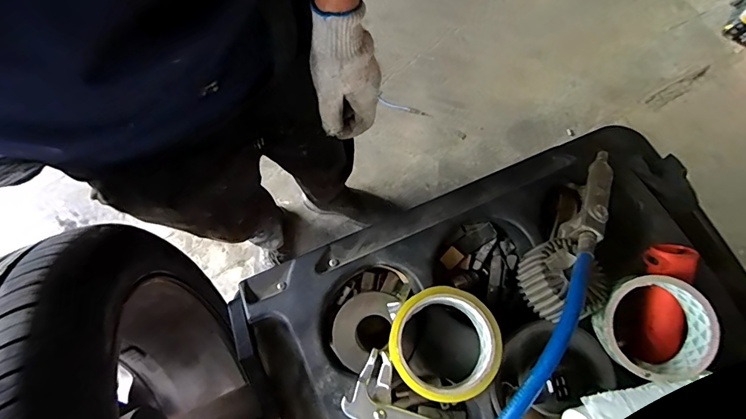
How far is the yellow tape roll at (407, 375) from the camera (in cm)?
37.4
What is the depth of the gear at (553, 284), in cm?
37.7
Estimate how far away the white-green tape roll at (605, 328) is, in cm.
36.9
